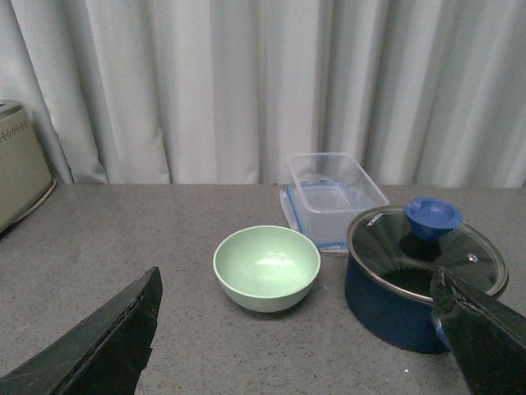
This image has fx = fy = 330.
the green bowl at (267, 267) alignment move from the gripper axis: left: 0.003 meters, down: 0.242 meters
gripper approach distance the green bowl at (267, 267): 0.276 meters
